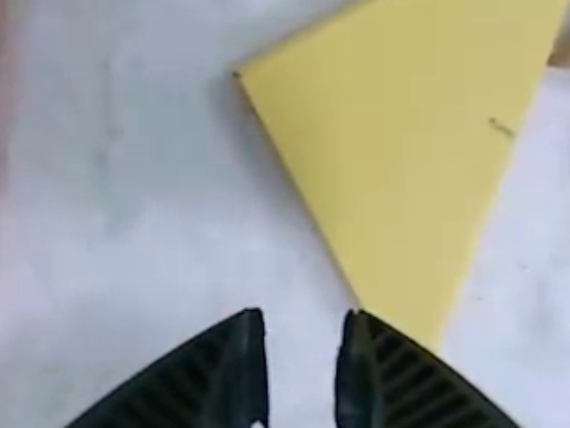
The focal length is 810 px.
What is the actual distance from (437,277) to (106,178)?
6.1 cm

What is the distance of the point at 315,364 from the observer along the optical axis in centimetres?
15.4

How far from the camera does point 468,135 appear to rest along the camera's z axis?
135 mm

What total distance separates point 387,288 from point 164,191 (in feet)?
0.141

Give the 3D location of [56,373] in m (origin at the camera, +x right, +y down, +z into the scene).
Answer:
(-0.044, 0.030, 0.156)

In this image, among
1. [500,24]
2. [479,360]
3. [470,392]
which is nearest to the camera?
[470,392]

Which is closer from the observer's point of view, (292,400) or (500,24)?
(500,24)

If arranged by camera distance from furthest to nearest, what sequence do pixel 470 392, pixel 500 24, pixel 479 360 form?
pixel 479 360 → pixel 500 24 → pixel 470 392

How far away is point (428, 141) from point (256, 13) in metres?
0.036

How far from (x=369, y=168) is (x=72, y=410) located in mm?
75

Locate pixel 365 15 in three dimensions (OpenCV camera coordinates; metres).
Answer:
(0.013, -0.032, 0.129)

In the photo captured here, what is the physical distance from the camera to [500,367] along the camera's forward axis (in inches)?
6.01

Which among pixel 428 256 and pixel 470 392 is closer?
pixel 470 392

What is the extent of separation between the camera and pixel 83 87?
141 mm

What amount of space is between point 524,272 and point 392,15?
5.2 centimetres

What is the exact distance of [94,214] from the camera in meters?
0.147

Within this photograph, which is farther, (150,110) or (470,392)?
(150,110)

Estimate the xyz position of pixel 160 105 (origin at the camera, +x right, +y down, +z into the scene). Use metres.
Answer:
(-0.021, -0.019, 0.140)

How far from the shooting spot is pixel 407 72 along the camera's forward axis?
0.132 meters

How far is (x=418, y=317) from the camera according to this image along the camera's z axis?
14.5 cm

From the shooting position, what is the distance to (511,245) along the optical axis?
0.146 m

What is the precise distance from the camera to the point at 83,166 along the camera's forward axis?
14.4 centimetres
